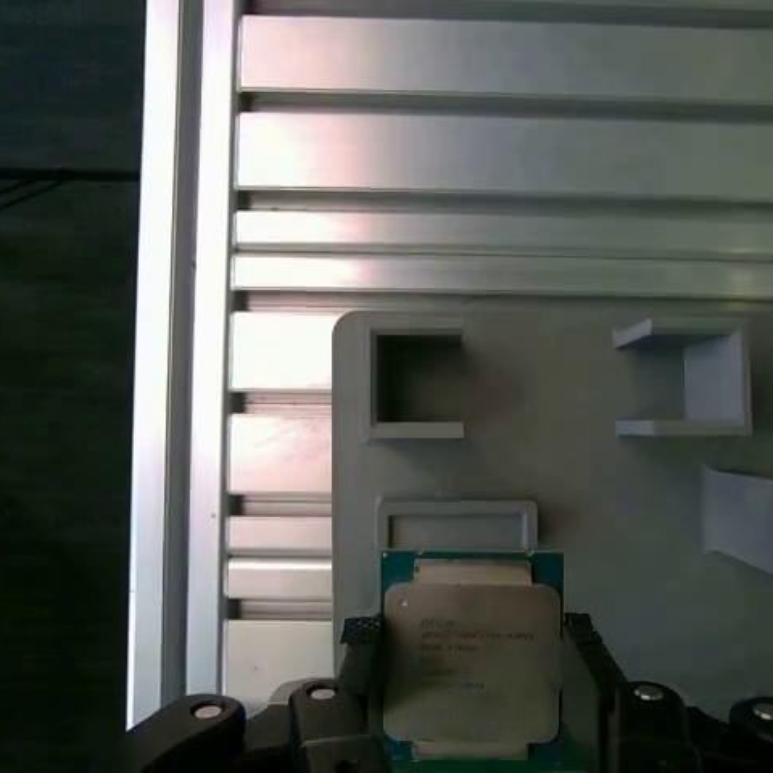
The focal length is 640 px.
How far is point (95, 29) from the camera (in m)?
1.125
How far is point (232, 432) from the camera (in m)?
0.249
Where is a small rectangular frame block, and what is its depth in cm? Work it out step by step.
Location: (715, 409)
Endpoints: (681, 319), (683, 435)
Size in the image = sqrt((683 - 681)**2 + (435 - 319)**2) = 116 px
Physical size ~ 3.8 cm
Depth = focal length * physical size / size in the image = 640 * 3.8 / 116 = 21.0 cm
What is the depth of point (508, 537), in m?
0.230
